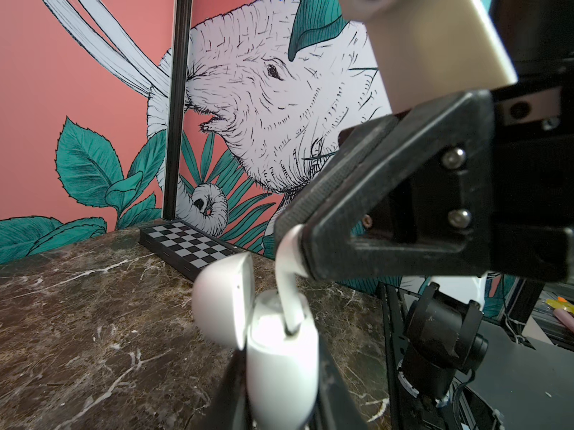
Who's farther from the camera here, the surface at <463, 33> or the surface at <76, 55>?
the surface at <76, 55>
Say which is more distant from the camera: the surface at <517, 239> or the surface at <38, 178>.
the surface at <38, 178>
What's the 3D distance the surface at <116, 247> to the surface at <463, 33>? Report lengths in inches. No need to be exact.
around 27 inches
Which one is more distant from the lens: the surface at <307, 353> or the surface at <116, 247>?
the surface at <116, 247>
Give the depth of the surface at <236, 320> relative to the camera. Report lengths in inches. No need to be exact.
around 3 inches
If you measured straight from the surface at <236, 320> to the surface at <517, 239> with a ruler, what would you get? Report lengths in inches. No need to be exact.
around 4 inches
